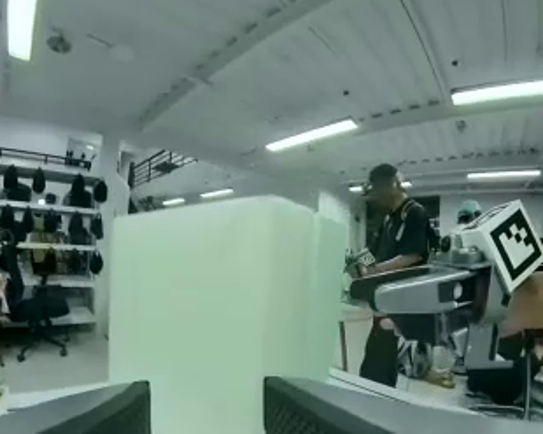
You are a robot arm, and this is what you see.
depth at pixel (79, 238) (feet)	8
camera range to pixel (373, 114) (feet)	11
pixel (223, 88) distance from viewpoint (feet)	10
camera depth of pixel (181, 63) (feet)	8
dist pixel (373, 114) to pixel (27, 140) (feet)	28
